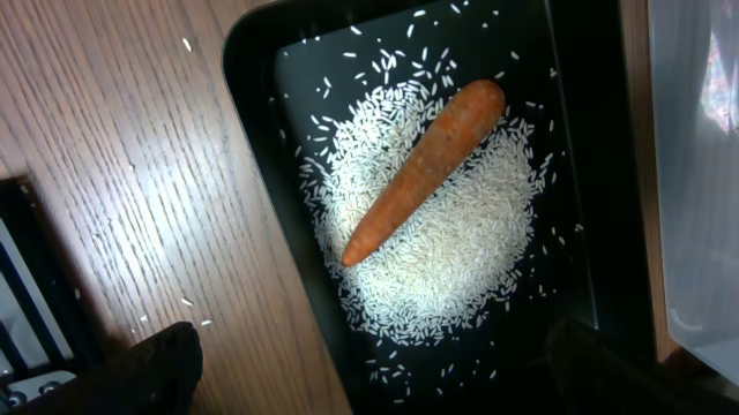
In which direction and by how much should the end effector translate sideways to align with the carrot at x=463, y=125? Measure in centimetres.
right: 4.8
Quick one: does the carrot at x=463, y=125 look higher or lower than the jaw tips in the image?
higher
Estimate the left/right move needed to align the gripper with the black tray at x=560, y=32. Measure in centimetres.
right: 10.7
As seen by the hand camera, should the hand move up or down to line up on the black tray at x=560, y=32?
up
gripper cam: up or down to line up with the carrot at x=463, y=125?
up
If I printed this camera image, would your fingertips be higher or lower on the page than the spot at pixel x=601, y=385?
higher
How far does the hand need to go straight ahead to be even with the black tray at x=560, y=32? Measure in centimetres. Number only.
16.2
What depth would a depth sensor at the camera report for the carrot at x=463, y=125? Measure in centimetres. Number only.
19.5
